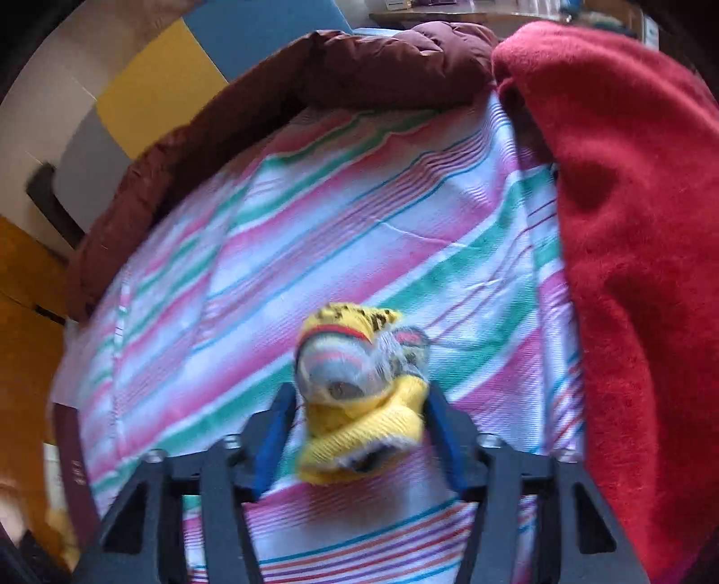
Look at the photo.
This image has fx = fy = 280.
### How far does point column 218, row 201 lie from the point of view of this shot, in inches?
9.5 inches

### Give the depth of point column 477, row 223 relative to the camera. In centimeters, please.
14.1 centimeters

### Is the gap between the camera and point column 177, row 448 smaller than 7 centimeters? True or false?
false

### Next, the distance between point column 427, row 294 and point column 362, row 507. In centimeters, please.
11.1 centimeters

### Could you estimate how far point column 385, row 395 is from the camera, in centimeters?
8.9 centimeters

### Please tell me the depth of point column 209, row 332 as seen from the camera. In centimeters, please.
17.9 centimeters

